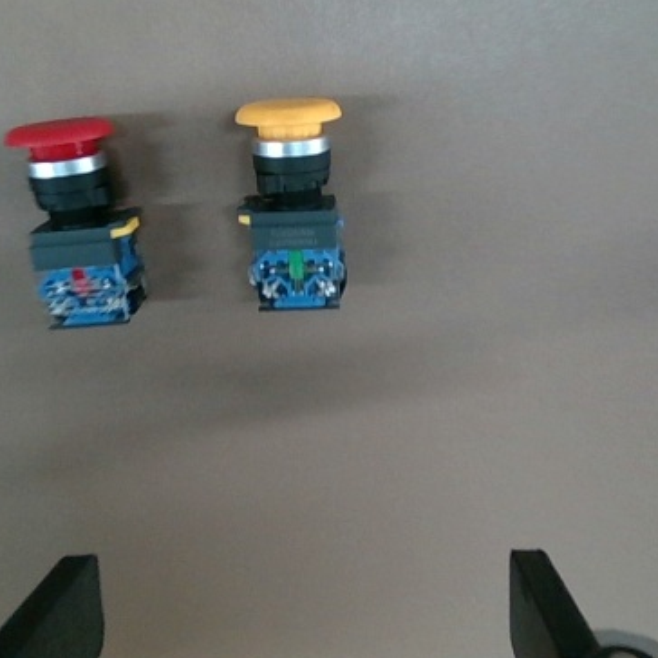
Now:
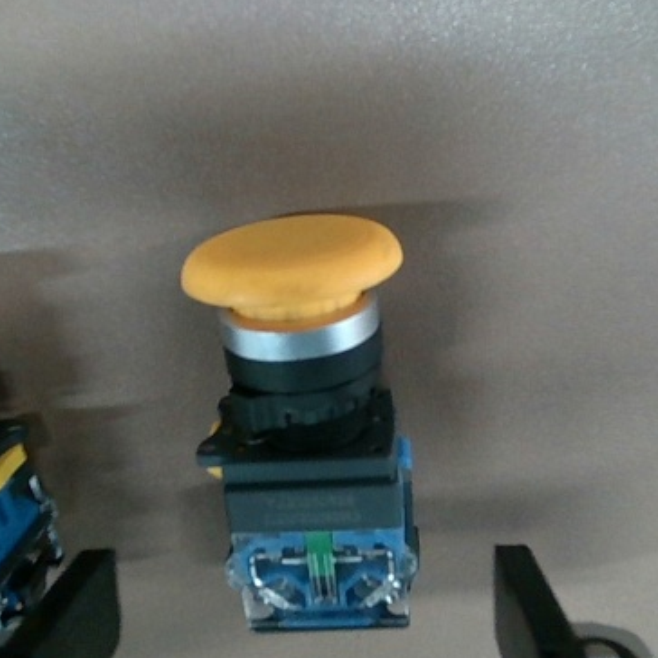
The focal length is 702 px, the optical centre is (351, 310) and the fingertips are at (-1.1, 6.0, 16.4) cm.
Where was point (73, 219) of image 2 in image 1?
[171, 97]
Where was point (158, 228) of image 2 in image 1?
[214, 103]
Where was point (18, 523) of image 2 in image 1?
[131, 262]
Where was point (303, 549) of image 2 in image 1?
[288, 262]
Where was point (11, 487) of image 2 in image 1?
[131, 239]
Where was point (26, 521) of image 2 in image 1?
[135, 262]
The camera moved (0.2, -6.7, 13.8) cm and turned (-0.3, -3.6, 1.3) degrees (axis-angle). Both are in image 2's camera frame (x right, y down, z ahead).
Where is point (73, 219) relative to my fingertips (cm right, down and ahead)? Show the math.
In image 1: (171, 97)
Lens distortion: small
Corrected for the turn = (171, 97) rotated by (0.3, 3.6, -1.3) degrees = (212, 100)
Disparity in x = 212 - 73 = 139 px
Pixels from centre = 212 - 351 = -139 px
Depth = (focal length × move right - pixels from centre × move ahead) / disparity = (702 × 0.2 - (-139) × 13.8) / 139 = (140.4 - (-1918.2)) / 139 = 2058.6 / 139 = 14.8 cm
Right of the camera = (x - centre x) × depth / focal length = (73 - 351) × 14.8 / 702 = -5.9 cm
Down from the camera = (y - centre y) × depth / focal length = (219 - 310) × 14.8 / 702 = -1.9 cm
From the fingertips = (right, down, depth) - fingertips = (-5.9, -1.9, 14.8) - (-1.1, 6.0, 16.4) = (-4.8, -7.9, -1.6) cm
Would closing now pinch that exact spot? no
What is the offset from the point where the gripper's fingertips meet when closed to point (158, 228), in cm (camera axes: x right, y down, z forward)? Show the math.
In image 1: (214, 103)
Lens distortion: small
Corrected for the turn = (214, 103) rotated by (0.3, 3.6, -1.3) degrees = (254, 104)
Disparity in y = 104 - 228 = -124 px
Pixels from centre = 104 - 310 = -206 px
Depth = (focal length × move down - pixels from centre × move ahead) / disparity = (702 × (-6.7) - (-206) × 13.8) / (-124) = (-4703.4 - (-2842.8)) / (-124) = -1860.6 / (-124) = 15.0 cm
Right of the camera = (x - centre x) × depth / focal length = (158 - 351) × 15.0 / 702 = -4.1 cm
Down from the camera = (y - centre y) × depth / focal length = (228 - 310) × 15.0 / 702 = -1.8 cm
From the fingertips = (right, down, depth) - fingertips = (-4.1, -1.8, 15.0) - (-1.1, 6.0, 16.4) = (-3.0, -7.8, -1.4) cm
Would closing now pinch that exact spot? no
